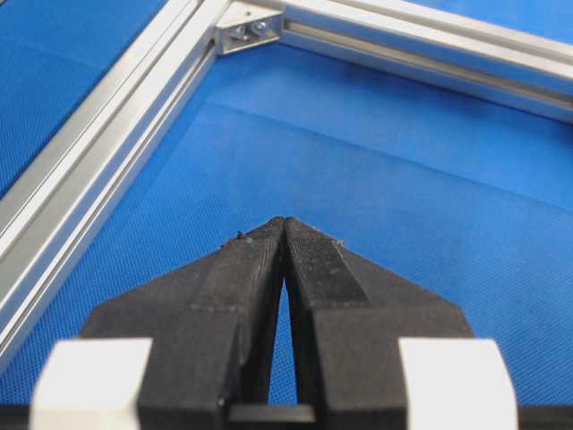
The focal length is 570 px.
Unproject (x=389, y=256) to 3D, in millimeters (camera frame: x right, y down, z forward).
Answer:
(50, 20, 251)

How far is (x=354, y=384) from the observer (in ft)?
0.21

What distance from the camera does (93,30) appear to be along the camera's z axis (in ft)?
1.10

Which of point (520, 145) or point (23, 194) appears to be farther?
point (520, 145)

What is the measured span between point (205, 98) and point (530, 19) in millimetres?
224

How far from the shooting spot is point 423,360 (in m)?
0.07

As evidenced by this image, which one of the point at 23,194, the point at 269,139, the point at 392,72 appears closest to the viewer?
the point at 23,194

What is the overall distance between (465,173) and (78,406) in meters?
0.25

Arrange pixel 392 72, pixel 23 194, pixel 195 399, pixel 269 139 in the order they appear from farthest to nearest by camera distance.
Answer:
pixel 392 72
pixel 269 139
pixel 23 194
pixel 195 399

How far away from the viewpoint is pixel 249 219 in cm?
26.0

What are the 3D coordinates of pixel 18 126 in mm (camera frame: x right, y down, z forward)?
(-130, -43, 287)

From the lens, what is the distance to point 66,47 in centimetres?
32.6

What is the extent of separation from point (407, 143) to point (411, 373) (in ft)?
0.79

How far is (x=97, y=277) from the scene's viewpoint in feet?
0.78

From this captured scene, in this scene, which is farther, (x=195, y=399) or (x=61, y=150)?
(x=61, y=150)

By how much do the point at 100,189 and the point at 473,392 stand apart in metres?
0.20

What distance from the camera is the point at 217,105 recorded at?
0.997 feet

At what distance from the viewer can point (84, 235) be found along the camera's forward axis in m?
0.24

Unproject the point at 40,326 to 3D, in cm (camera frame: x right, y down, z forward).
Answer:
(-9.3, 4.5, 22.3)

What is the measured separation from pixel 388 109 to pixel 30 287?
0.20 m

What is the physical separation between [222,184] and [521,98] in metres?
0.17

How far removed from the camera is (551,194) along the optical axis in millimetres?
278

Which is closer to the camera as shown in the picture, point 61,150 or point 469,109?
point 61,150
